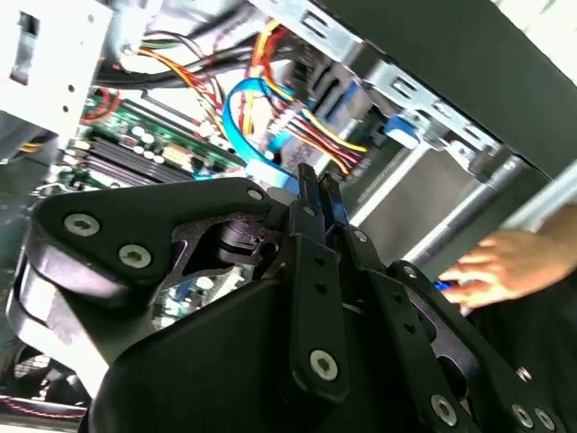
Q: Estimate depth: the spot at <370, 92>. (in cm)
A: Depth: 19.1 cm.
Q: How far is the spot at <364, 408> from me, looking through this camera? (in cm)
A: Estimated at 6.8 cm.
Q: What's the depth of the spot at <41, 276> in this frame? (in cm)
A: Approximately 6.9 cm.
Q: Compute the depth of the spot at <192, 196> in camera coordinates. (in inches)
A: Around 3.9 in.
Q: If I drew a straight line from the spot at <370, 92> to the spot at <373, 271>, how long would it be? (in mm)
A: I'd say 123 mm.
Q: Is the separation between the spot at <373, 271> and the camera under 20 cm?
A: yes
